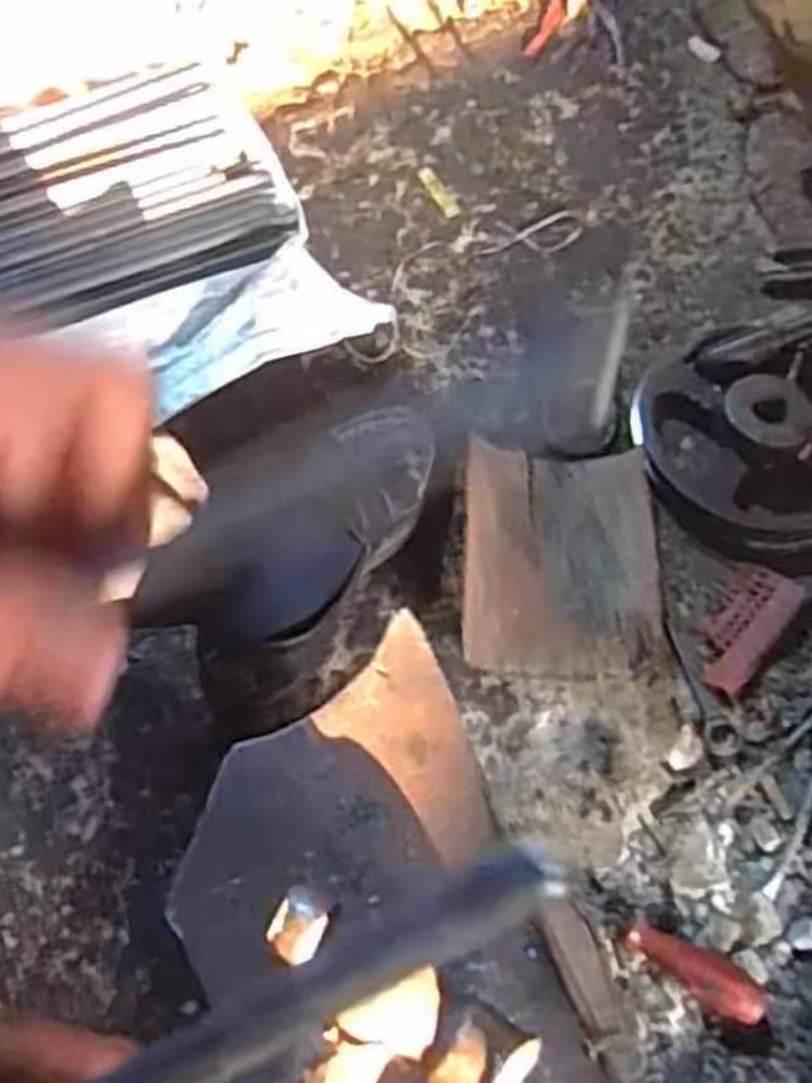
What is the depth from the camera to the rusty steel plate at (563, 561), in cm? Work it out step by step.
Edges: (563, 462), (563, 680)
True size parallel to the image plane ≈ 16.3 cm
Apparent size = 680 − 462 = 218 px
Focal length ≈ 960 px
Distance from the camera = focal length × true size / apparent size = 960 × 16.3 / 218 = 71.8 cm
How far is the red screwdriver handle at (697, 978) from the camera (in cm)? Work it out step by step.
Edges: (635, 920), (764, 1022)
True size parallel to the image plane ≈ 10.7 cm
Apparent size = √((764 − 635)² + (1022 − 920)²) = 164 px
Distance from the camera = focal length × true size / apparent size = 960 × 10.7 / 164 = 62.6 cm
